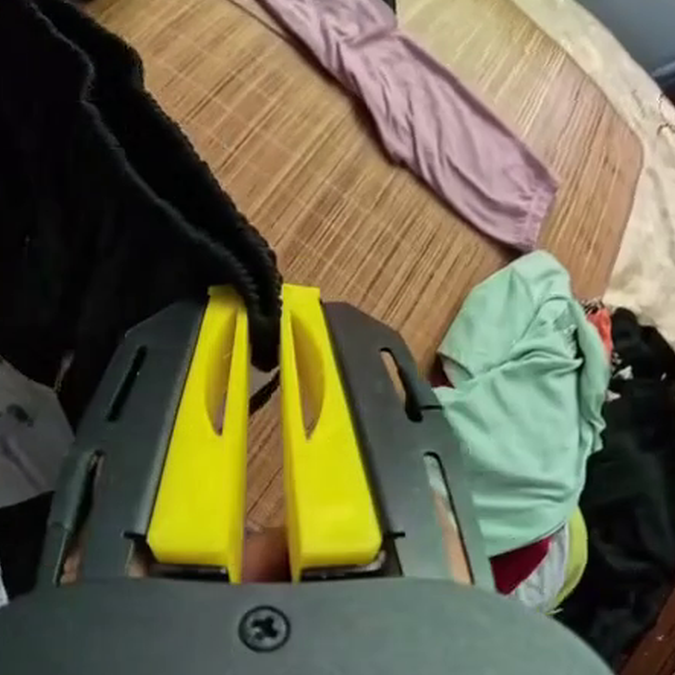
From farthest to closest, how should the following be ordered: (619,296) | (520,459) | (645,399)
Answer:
(619,296)
(645,399)
(520,459)

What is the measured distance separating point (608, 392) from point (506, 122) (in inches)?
27.56

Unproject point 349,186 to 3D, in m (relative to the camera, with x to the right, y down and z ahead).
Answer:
(0.030, -0.300, 0.818)

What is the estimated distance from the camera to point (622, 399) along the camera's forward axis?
878 millimetres

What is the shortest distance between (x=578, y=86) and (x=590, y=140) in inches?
7.68

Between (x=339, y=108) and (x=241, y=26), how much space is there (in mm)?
283

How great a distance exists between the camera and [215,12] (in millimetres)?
720

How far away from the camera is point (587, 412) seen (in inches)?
30.05

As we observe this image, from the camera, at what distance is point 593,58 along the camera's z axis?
1.15 metres

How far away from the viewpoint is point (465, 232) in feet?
2.98

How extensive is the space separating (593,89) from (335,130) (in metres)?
1.00

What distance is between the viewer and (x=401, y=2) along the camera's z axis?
88.1 cm

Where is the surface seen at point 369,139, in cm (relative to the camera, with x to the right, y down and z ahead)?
(7.7, -41.3, 83.5)

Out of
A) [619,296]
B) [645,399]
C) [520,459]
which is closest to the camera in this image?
[520,459]

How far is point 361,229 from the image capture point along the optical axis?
2.708 ft

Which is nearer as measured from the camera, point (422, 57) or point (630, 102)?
point (422, 57)

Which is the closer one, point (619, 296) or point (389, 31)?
point (389, 31)

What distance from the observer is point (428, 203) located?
88.0 cm

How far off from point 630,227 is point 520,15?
0.73 meters

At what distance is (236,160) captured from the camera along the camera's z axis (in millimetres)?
739

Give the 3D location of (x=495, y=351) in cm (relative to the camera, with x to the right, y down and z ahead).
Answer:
(30.1, 2.8, 78.3)

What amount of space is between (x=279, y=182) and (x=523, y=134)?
683mm
